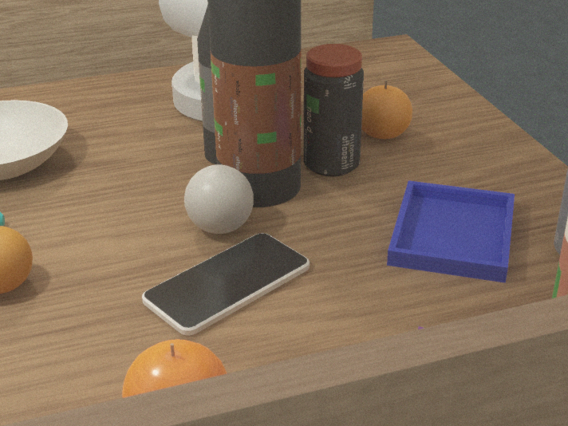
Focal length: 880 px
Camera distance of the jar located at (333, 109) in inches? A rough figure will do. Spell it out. Thirty-five inches
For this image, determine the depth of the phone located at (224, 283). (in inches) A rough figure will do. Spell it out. Thirty-one inches
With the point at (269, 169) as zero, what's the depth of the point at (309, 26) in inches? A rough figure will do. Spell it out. Twenty-one inches
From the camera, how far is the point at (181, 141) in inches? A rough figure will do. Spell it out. Forty inches
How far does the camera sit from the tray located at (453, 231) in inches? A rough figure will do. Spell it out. Thirty-four inches
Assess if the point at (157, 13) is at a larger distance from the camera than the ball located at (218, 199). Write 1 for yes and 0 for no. 1
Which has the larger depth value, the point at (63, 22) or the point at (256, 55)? The point at (63, 22)
